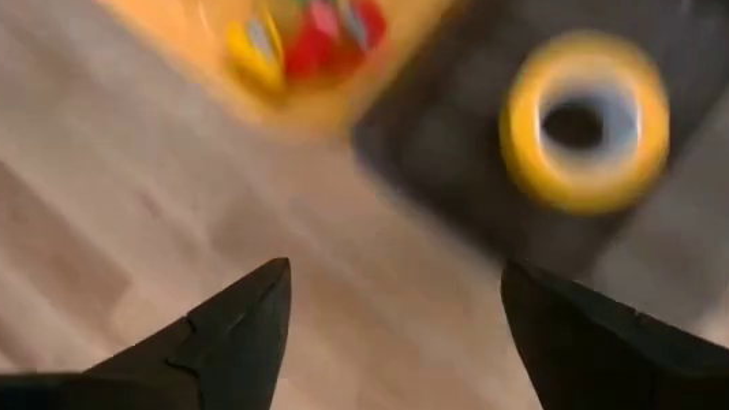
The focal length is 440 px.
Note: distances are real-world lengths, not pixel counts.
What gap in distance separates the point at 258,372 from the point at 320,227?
165mm

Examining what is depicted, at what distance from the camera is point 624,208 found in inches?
8.82

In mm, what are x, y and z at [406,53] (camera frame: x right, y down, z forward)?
(23, -82, 239)

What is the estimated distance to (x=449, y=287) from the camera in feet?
0.773

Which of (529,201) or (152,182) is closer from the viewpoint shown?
(529,201)

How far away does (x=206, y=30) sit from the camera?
242 mm

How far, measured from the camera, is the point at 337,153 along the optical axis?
0.245 m

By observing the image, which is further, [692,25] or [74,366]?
[74,366]

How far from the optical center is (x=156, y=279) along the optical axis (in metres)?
0.256

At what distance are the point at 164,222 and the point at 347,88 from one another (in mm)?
132

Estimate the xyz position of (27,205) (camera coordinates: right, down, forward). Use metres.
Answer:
(-0.208, 0.000, 0.268)

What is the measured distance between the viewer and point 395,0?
0.239m

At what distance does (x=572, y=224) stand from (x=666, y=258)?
0.048 meters

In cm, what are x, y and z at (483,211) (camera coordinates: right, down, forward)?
(6.3, 0.3, 23.3)

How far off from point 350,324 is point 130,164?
0.526 ft

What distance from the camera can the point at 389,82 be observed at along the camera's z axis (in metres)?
0.240

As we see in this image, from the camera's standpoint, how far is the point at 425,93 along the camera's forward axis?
23.8 cm

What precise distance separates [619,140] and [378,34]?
0.125 metres

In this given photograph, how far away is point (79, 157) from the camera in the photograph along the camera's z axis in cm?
26.5

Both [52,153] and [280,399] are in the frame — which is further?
[52,153]

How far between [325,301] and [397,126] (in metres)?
0.103
